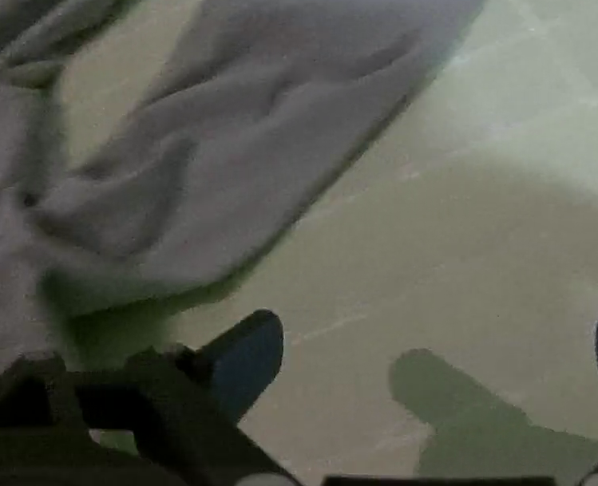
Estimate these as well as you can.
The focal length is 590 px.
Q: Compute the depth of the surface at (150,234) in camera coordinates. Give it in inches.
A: 10.4 in
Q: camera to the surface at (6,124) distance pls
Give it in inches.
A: 13.4 in
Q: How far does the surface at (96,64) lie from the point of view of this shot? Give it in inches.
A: 14.0 in
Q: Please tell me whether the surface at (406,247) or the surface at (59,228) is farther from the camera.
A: the surface at (59,228)
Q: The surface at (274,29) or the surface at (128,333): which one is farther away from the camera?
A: the surface at (274,29)
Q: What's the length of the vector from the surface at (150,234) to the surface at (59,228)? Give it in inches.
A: 1.9 in
